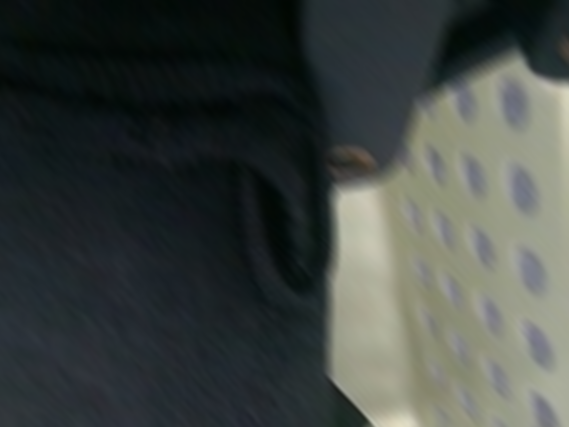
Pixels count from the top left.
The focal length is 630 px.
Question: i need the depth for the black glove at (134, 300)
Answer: 6.2cm.

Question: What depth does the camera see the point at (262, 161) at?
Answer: 6.5cm.

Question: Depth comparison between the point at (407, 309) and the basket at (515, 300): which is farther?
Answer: The point at (407, 309).

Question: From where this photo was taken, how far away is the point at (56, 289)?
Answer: 6.2cm.

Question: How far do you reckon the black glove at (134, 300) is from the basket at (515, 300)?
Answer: 9.0cm.

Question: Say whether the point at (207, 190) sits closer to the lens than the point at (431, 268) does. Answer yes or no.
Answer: Yes.

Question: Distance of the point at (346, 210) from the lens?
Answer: 17.9cm.

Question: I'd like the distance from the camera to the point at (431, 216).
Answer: 15.5cm.

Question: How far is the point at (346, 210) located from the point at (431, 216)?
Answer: 2.9cm.

